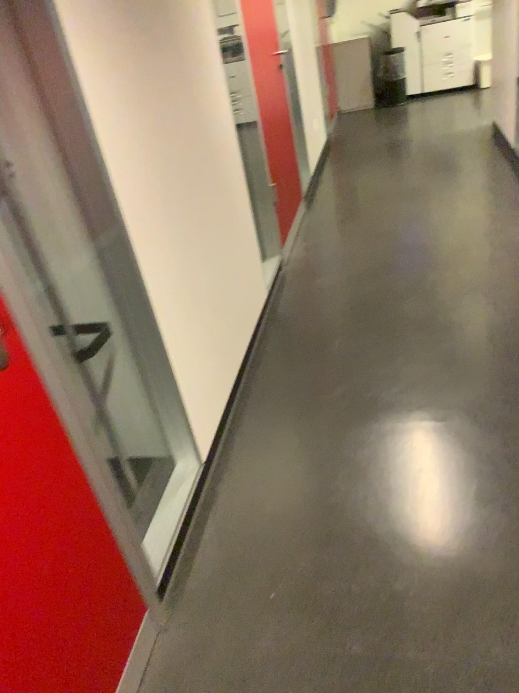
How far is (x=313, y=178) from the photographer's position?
193 inches

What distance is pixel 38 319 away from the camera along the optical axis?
1.14 meters

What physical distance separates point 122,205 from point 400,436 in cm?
120

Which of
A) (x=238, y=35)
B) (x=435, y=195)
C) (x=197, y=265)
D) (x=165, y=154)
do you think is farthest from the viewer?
(x=435, y=195)

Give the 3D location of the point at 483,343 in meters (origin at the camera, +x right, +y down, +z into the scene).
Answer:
(0.93, 0.02, 2.37)

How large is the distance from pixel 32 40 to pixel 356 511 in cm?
150

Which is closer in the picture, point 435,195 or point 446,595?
point 446,595

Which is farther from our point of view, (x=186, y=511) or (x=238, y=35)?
(x=238, y=35)

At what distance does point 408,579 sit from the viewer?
5.00 ft

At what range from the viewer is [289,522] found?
1763 mm

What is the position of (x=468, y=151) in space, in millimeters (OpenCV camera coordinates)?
(1715, -1532, 4703)

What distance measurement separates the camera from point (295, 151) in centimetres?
465

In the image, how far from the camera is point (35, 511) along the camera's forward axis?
3.54ft

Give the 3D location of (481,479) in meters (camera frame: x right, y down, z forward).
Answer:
(0.69, 0.43, 1.76)

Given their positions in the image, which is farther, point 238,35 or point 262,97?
point 262,97

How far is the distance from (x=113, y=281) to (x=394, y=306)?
1602mm

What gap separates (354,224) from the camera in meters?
3.80

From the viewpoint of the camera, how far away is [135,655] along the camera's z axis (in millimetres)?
1426

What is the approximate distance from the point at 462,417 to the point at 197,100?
1.55 metres

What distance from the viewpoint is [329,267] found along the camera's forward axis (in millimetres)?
3303

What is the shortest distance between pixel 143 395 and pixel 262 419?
0.60 m

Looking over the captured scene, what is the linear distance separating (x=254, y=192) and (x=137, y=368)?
1.70 m

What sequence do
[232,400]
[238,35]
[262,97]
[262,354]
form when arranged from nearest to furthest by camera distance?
[232,400] → [262,354] → [238,35] → [262,97]
